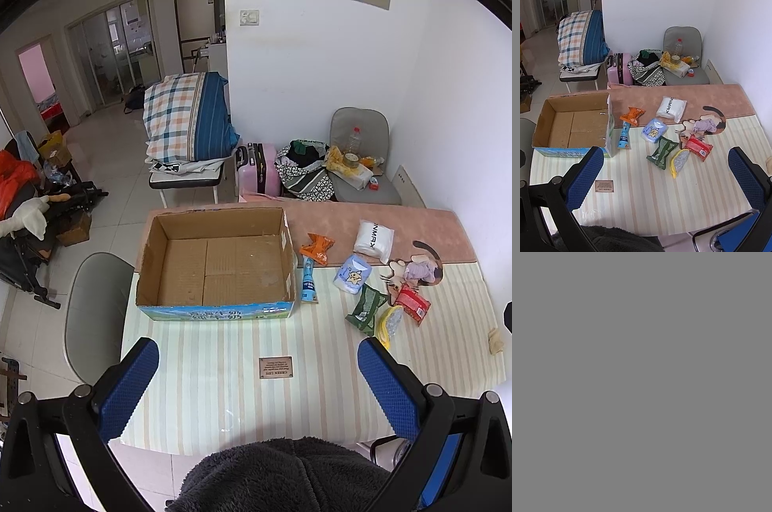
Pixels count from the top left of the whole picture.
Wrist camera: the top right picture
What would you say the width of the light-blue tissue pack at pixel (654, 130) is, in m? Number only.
0.076
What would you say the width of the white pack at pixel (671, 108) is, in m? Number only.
0.111
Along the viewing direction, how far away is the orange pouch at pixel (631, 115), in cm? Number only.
64.1
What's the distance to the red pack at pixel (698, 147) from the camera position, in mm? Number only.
580
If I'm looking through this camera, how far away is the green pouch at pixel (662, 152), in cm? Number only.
54.2
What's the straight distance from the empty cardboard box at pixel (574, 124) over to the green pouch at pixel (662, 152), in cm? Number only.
41.4
